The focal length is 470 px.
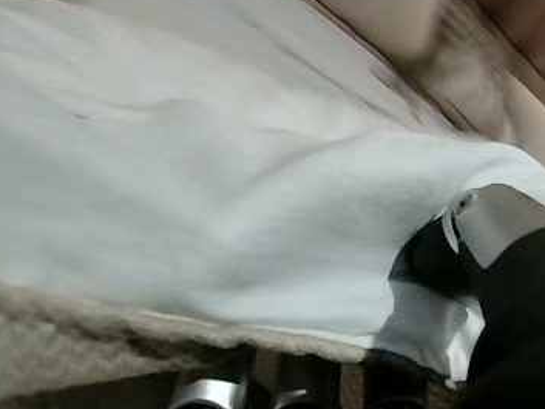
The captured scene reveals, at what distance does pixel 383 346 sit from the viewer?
0.106 m

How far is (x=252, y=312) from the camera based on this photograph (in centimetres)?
10.2

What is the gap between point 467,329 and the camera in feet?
0.357

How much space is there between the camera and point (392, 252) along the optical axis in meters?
0.108

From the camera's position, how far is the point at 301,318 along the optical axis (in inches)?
4.06

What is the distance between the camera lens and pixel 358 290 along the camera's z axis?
10.6 centimetres

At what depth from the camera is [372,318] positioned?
10.6 cm

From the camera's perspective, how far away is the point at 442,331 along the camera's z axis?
107mm
